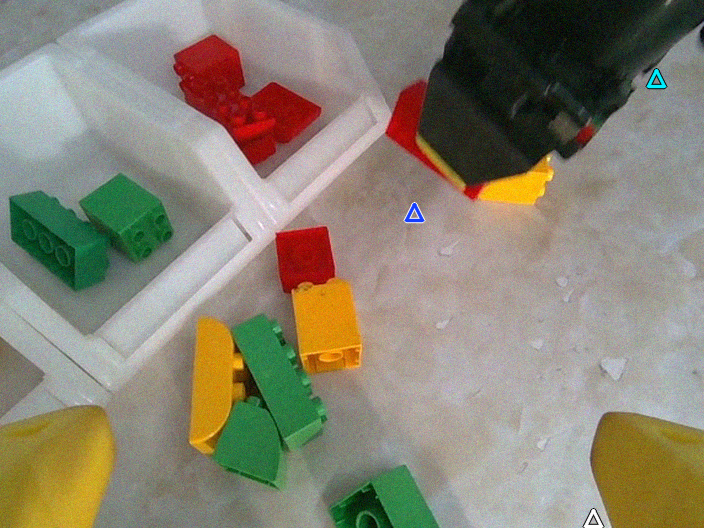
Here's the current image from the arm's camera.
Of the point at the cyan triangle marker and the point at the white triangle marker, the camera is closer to the point at the white triangle marker.
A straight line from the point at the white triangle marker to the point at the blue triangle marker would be 198 mm long.
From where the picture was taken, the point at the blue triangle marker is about 328 mm away.
